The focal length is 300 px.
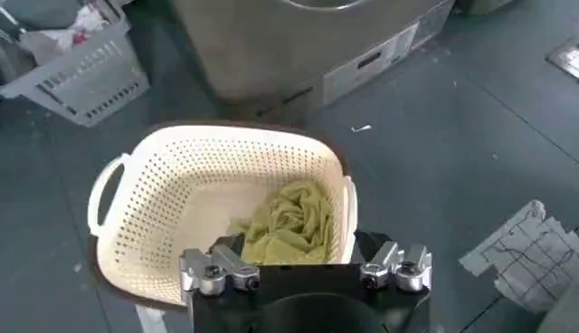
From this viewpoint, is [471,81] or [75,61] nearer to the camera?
[75,61]

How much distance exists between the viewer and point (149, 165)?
0.53 meters

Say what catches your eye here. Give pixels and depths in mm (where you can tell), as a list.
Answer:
- grey basket (82, 73): 628 mm
- yellow-green cloth (285, 226): 542 mm
- mesh sheet (525, 253)
- cream laundry basket (162, 182): 578 mm

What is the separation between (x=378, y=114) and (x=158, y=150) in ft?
1.70

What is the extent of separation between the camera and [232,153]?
568mm

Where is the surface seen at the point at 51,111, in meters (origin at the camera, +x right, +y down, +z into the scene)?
(-0.637, -0.156, 0.789)

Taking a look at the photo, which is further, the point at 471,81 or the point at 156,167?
the point at 471,81

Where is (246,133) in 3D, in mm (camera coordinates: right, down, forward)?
(-74, -62, 504)

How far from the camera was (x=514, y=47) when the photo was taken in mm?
809

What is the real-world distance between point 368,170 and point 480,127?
0.30m

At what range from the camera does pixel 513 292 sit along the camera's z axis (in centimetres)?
56.7

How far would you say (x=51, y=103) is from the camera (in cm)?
63.3

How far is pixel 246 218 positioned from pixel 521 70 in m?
0.80

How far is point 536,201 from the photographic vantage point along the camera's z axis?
2.075ft

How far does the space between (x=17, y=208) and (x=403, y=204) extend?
89.3 centimetres

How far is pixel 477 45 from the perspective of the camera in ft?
2.69

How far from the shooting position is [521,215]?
623mm
